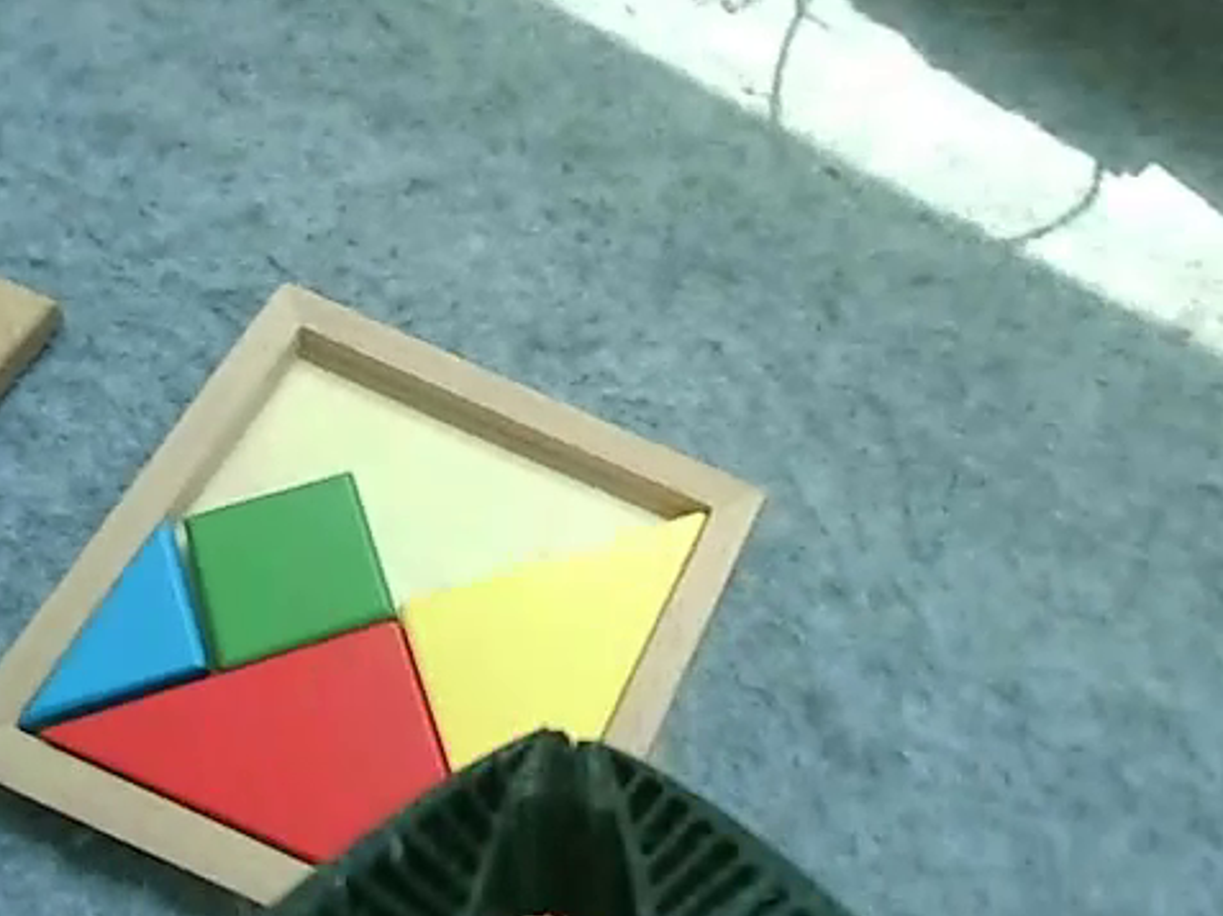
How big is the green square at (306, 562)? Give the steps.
Real span ≈ 3.4 cm
Endpoints: (199, 595), (373, 543)
Span in the image = √((373 - 199)² + (595 - 543)²) = 182 px
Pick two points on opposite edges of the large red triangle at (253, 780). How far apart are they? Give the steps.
Real span ≈ 3.3 cm
Endpoints: (221, 675), (272, 842)
Span in the image = √((272 - 221)² + (842 - 675)²) = 175 px
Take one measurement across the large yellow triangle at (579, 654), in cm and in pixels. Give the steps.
Real span ≈ 3.7 cm
Endpoints: (550, 559), (603, 729)
Span in the image = √((603 - 550)² + (729 - 559)²) = 178 px
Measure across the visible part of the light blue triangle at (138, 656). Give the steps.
Real span ≈ 2.1 cm
Endpoints: (88, 619), (173, 682)
Span in the image = √((173 - 88)² + (682 - 619)²) = 106 px
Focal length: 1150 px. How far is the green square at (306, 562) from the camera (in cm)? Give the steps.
Depth = focal length · real span / span in the image = 1150 · 3.4 / 182 = 21.5 cm
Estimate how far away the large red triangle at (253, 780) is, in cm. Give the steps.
Depth = focal length · real span / span in the image = 1150 · 3.3 / 175 = 21.7 cm
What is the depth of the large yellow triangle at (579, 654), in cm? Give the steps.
Depth = focal length · real span / span in the image = 1150 · 3.7 / 178 = 23.9 cm
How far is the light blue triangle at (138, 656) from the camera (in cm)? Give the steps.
Depth = focal length · real span / span in the image = 1150 · 2.1 / 106 = 22.8 cm
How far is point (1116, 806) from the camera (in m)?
0.239
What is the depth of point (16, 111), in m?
0.278
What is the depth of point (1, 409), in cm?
24.7
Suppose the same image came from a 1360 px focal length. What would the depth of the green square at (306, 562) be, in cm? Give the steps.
Depth = focal length · real span / span in the image = 1360 · 3.4 / 182 = 25.4 cm
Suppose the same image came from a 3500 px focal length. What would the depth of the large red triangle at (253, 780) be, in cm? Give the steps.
Depth = focal length · real span / span in the image = 3500 · 3.3 / 175 = 66.0 cm
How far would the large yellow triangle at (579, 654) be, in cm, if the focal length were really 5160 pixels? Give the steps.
Depth = focal length · real span / span in the image = 5160 · 3.7 / 178 = 107.3 cm
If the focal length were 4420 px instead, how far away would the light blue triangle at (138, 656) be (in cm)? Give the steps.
Depth = focal length · real span / span in the image = 4420 · 2.1 / 106 = 87.6 cm
